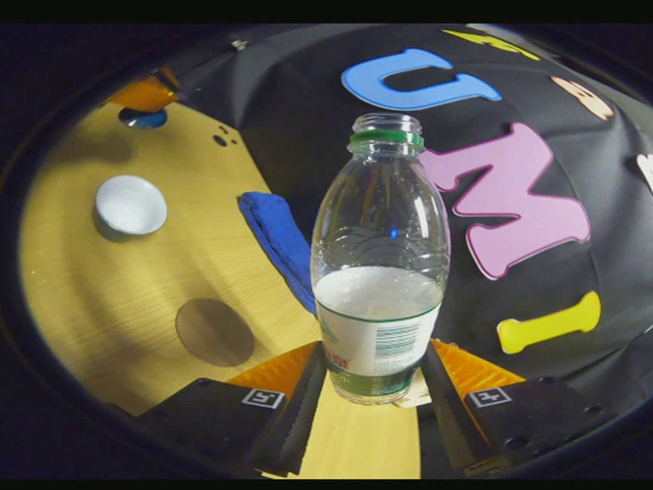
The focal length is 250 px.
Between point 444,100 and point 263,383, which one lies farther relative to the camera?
point 444,100

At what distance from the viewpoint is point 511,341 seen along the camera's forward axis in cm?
45.9

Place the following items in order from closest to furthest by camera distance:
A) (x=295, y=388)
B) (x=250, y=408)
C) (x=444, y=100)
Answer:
(x=250, y=408), (x=295, y=388), (x=444, y=100)

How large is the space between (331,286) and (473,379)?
0.080 meters

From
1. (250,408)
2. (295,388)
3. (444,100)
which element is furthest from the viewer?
(444,100)

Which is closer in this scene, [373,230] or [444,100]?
[373,230]

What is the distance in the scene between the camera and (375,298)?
0.092 meters

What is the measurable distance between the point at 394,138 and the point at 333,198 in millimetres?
39

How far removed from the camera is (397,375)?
108 millimetres

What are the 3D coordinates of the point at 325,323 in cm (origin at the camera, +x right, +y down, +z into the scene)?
(-0.1, 4.2, 11.1)

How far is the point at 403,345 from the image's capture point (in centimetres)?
9.9

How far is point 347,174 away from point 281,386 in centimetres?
10.6

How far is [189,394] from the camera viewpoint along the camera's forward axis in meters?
0.067

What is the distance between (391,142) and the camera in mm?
93

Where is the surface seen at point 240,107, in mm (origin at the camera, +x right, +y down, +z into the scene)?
(-268, -459, 578)

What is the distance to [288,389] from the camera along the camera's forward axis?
0.282 feet

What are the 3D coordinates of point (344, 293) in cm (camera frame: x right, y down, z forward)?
(0.7, 2.2, 9.6)

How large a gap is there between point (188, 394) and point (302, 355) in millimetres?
72

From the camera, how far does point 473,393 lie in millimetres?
62

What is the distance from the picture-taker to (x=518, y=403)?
0.151 feet

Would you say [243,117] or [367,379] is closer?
[367,379]

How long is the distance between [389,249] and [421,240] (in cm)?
1.3

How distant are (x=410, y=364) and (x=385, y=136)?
0.411ft
